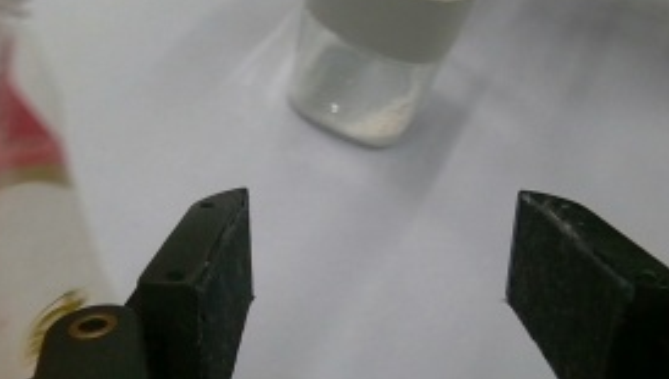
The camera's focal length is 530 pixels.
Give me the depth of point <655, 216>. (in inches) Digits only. 12.3
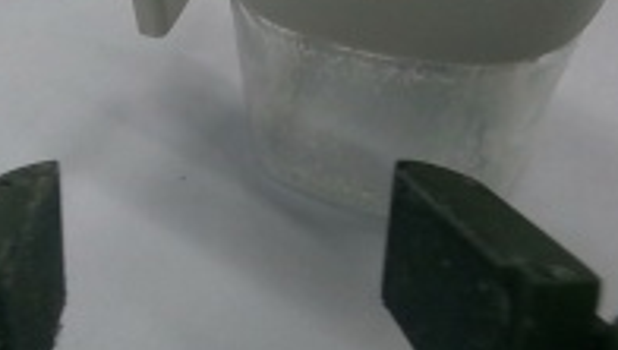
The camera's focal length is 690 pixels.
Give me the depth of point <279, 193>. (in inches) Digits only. 7.8
